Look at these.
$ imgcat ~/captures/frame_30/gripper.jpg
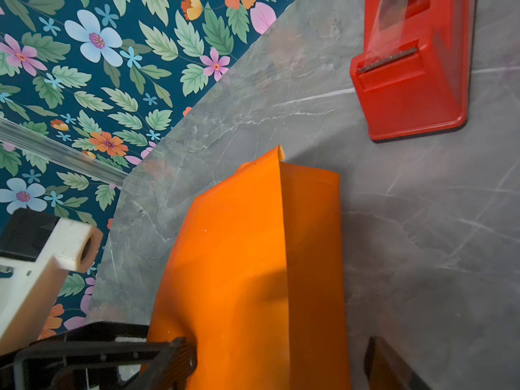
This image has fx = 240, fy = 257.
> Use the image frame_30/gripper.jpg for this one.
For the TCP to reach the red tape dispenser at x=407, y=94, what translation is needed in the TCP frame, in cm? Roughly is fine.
The red tape dispenser at x=407, y=94 is 8 centimetres to the right, 8 centimetres up and 9 centimetres forward.
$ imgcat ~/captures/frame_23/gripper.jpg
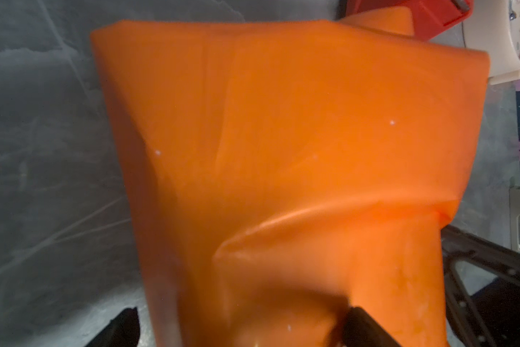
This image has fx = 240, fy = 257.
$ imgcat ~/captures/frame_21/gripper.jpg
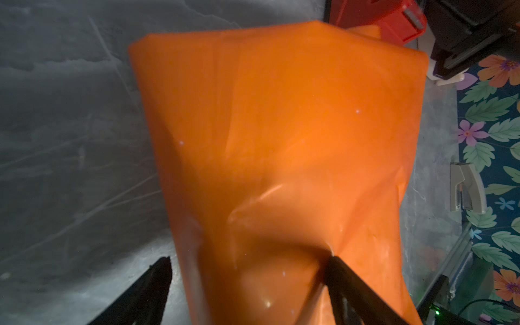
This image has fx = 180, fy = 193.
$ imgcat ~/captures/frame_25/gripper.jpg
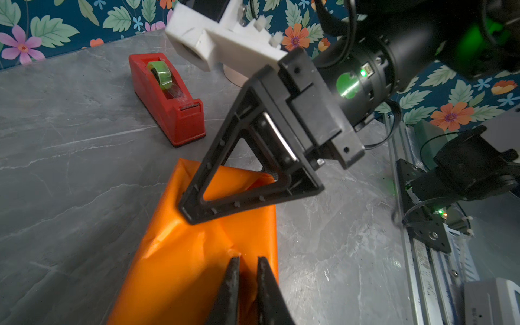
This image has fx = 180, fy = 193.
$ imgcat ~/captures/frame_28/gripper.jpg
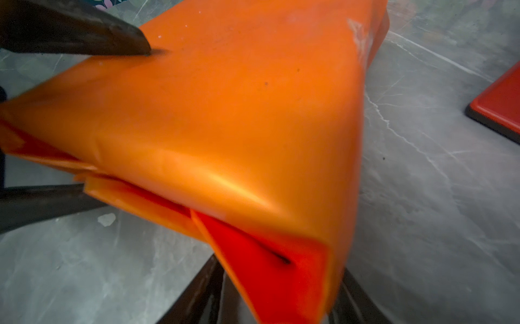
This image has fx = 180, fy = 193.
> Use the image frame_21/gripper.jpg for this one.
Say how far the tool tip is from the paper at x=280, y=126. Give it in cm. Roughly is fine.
My estimate: 7 centimetres.
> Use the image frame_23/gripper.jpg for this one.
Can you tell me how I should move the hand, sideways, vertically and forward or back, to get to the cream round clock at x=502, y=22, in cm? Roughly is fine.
30 centimetres to the right, 12 centimetres up and 26 centimetres forward from the fingertips.
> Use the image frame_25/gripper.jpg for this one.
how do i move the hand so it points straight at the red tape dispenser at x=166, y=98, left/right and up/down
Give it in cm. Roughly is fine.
The offset is 13 centimetres to the left and 5 centimetres up.
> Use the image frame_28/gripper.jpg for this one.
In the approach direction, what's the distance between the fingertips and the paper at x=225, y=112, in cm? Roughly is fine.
1 centimetre.
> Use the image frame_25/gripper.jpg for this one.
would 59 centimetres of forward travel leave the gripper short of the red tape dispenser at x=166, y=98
no
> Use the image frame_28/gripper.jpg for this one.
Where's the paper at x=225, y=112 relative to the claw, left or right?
Looks like left.
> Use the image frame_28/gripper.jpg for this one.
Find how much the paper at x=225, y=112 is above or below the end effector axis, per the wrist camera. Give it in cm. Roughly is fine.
7 centimetres up relative to the gripper axis.
